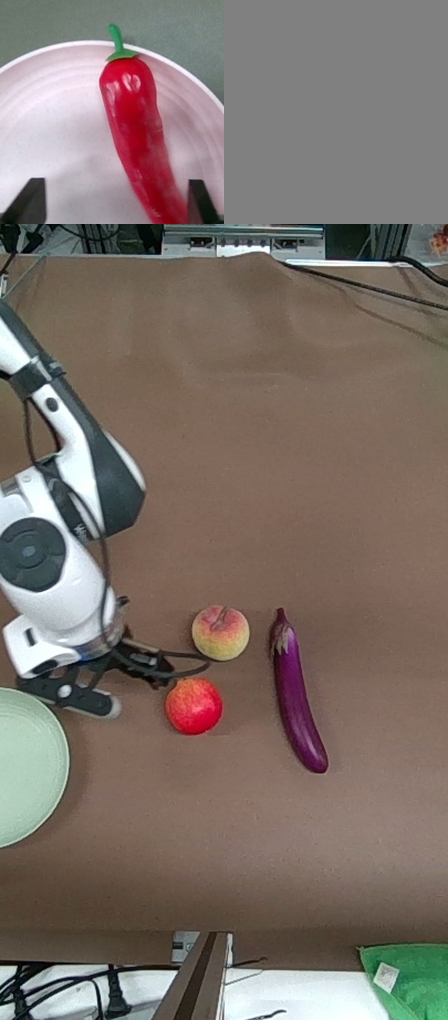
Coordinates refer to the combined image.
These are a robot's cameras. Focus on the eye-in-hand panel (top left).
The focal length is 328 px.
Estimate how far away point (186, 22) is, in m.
0.222
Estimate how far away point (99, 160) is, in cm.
21.0
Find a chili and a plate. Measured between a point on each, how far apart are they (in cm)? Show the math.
Chili: at (139, 137), depth: about 18.9 cm
Plate: at (26, 115), depth: about 21.4 cm
Offset in the image plane: about 7.5 cm
Depth offset = 21.4 - 18.9 = 2.5 cm
Total distance = sqrt(offset in the image plane^2 + depth offset^2) = sqrt(7.5^2 + 2.5^2) = 7.9 cm
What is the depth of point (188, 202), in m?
0.147
